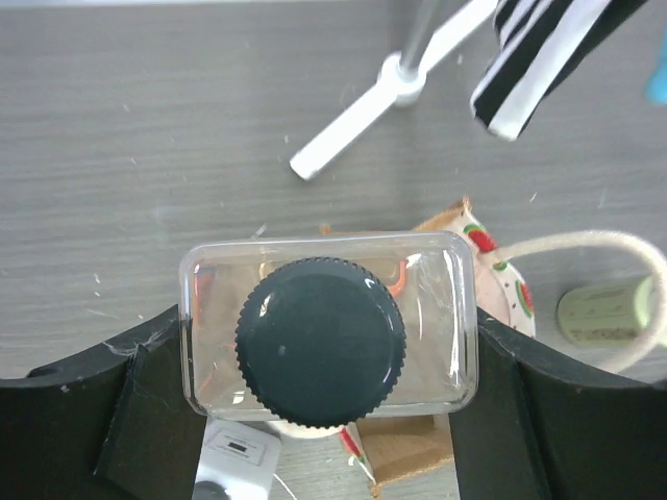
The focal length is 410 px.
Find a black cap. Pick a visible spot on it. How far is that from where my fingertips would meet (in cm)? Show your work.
Where the fingertips would meet: at (327, 298), depth ~ 14.9 cm
Black cap: at (320, 332), depth ~ 8.8 cm
Ahead = object depth - fingertip depth = 8.8 - 14.9 = -6.1 cm
Right of the fingertips ~ -0.1 cm
Down from the fingertips ~ 0.0 cm
Total distance = sqrt(ahead**2 + right**2 + down**2) = sqrt((-6.1)**2 + (-0.1)**2 + 0.0**2) = 6.1 cm
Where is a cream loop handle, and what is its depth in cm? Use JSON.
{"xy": [649, 254], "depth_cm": 26.0}
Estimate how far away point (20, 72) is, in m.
0.50
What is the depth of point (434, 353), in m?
0.10
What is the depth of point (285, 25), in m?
0.54
